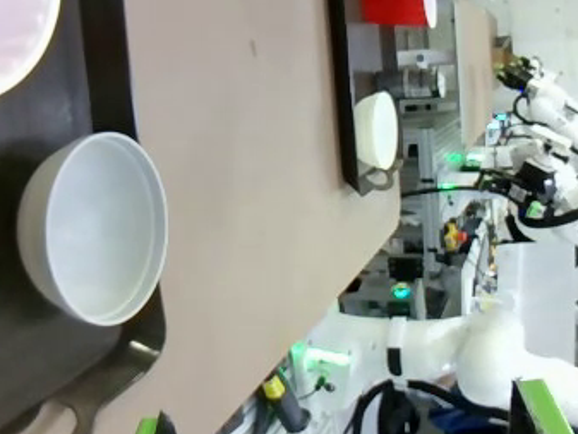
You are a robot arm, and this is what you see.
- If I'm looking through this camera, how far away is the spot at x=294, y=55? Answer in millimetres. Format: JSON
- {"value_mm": 749}
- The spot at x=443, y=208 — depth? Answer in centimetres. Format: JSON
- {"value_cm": 261.2}
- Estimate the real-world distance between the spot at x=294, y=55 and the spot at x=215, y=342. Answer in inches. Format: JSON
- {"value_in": 14.5}
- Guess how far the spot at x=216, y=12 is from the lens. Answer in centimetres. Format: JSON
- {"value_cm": 58.0}
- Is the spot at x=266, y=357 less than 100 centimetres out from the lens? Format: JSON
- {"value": true}
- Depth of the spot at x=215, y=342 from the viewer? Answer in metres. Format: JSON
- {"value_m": 0.579}
